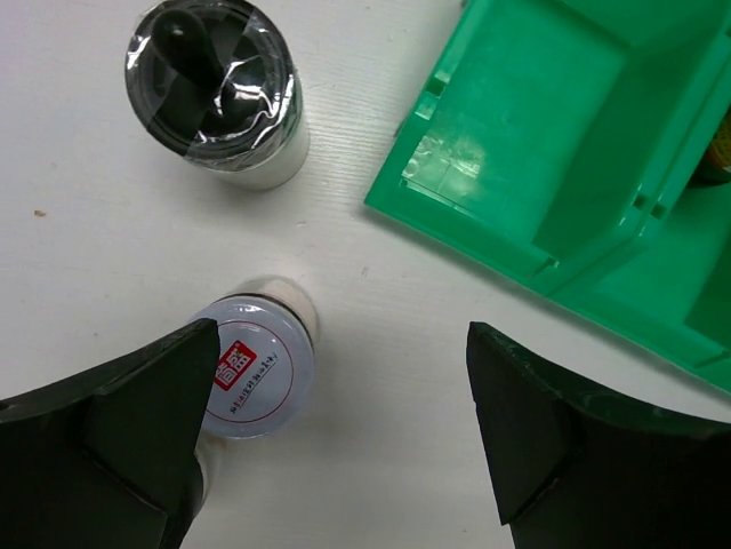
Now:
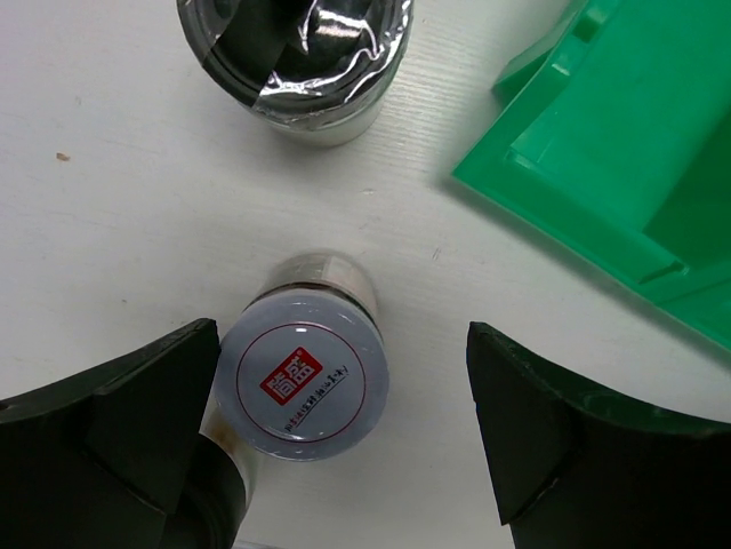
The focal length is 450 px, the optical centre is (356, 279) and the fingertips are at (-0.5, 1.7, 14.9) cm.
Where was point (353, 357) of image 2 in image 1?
[281, 346]
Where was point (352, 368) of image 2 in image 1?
[280, 355]
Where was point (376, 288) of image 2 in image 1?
[316, 306]
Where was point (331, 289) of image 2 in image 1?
[266, 297]
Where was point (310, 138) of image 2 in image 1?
[242, 181]
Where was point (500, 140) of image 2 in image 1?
[393, 171]
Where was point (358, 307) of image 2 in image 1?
[288, 310]
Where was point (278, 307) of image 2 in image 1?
[218, 309]
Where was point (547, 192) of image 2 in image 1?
[438, 210]
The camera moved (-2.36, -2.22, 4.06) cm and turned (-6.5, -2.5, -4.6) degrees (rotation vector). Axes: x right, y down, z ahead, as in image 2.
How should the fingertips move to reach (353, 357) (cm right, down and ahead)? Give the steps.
Match in image 1: (281, 346)
Lens distortion: small
Without the rotation = (281, 346) rotated by (6.5, 2.5, 4.6) degrees = (299, 289)
Disparity in y = 289 - 357 = -68 px
Pixels from centre = 289 - 279 = 10 px
Depth = (focal length * move down - pixels from centre * move ahead) / disparity = (450 * (-2.22) - 10 * 4.06) / (-68) = (-999 - 40.6) / (-68) = -1039.6 / (-68) = 15.3 cm
Right of the camera = (x - centre x) * depth / focal length = (353 - 356) * 15.3 / 450 = -0.1 cm
Down from the camera = (y - centre y) * depth / focal length = (357 - 279) * 15.3 / 450 = 2.7 cm
Offset = (right, down, depth) - fingertips = (-0.1, 2.7, 15.3) - (-0.5, 1.7, 14.9) = (0.4, 1.0, 0.4) cm
If I closed now, would that point be between the fingertips? yes
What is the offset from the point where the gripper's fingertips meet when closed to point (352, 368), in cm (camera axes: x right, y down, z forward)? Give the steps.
Match in image 1: (280, 355)
Lens distortion: small
Without the rotation = (280, 355) rotated by (6.5, 2.5, 4.6) degrees = (297, 298)
Disparity in y = 298 - 368 = -70 px
Pixels from centre = 298 - 279 = 19 px
Depth = (focal length * move down - pixels from centre * move ahead) / disparity = (450 * (-2.22) - 19 * 4.06) / (-70) = (-999 - 77.14) / (-70) = -1076.14 / (-70) = 15.4 cm
Right of the camera = (x - centre x) * depth / focal length = (352 - 356) * 15.4 / 450 = -0.1 cm
Down from the camera = (y - centre y) * depth / focal length = (368 - 279) * 15.4 / 450 = 3.0 cm
Offset = (right, down, depth) - fingertips = (-0.1, 3.0, 15.4) - (-0.5, 1.7, 14.9) = (0.4, 1.3, 0.5) cm
If I closed now, would that point be between the fingertips? maybe
